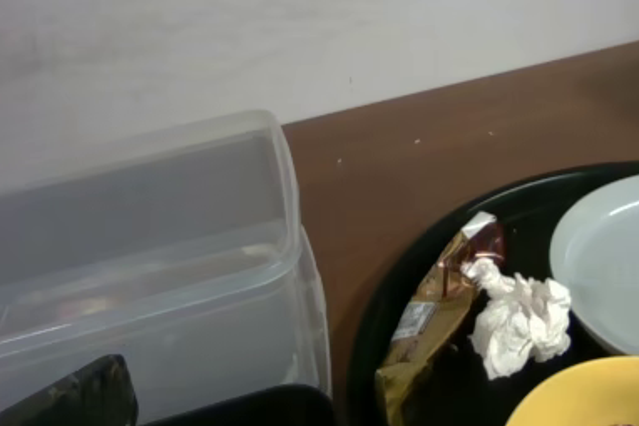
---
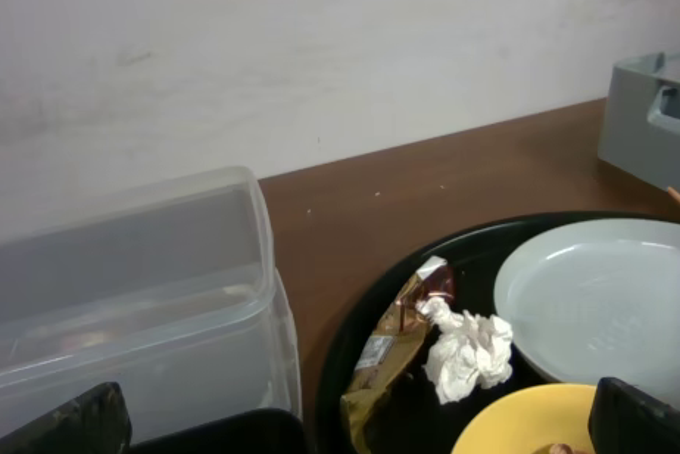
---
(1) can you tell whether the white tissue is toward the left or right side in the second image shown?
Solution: right
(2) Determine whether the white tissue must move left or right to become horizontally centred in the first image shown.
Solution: left
